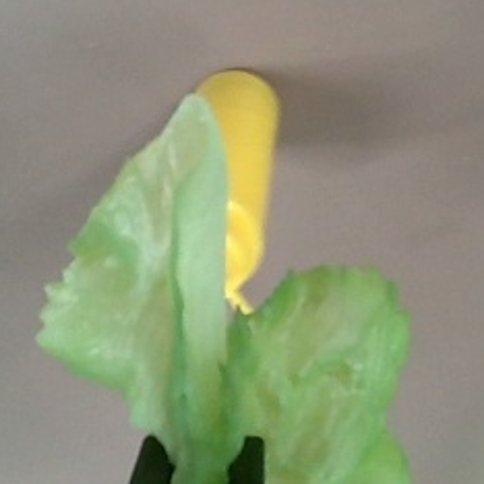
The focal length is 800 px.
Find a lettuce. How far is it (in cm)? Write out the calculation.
Position in the image: (298, 375)
Opposite edges: (126, 402), (391, 287)
Size in the image = √((391 - 126)² + (402 - 287)²) = 289 px
Real size ≈ 5.9 cm
Depth = focal length × real size / size in the image = 800 × 5.9 / 289 = 16.3 cm
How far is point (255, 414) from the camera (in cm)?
14.9
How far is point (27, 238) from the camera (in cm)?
48.4
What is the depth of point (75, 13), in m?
0.410
